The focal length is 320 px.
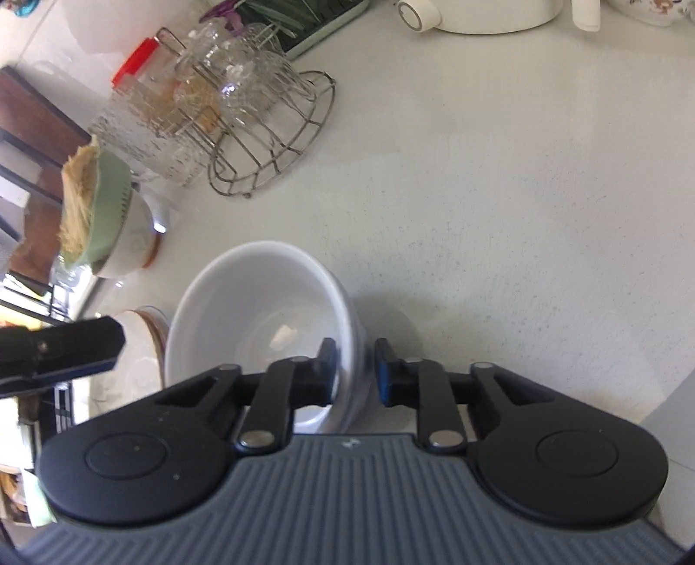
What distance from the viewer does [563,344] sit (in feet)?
0.43

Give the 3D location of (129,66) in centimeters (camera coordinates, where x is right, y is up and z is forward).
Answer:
(-28.2, 25.5, 27.0)

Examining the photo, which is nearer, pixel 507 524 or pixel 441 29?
pixel 507 524

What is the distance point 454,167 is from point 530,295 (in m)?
0.09

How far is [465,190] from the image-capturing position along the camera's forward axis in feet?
0.60

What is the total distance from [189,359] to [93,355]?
0.07 m

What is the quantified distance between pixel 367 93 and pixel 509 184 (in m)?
0.16

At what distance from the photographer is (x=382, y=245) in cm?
19.8

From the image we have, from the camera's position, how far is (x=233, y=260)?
0.512ft

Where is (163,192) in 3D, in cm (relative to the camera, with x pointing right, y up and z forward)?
(-26.9, 10.9, 39.3)

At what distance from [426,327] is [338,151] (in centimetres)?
15.7

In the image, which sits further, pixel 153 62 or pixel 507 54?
pixel 153 62

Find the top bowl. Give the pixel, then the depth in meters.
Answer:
[256,304], 0.175 meters

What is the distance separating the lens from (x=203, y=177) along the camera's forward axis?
0.34 metres

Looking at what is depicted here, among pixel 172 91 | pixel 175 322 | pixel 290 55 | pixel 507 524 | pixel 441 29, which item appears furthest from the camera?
pixel 290 55

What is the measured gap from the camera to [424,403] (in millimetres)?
71

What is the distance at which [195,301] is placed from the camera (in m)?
0.16

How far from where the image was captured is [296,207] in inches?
9.66
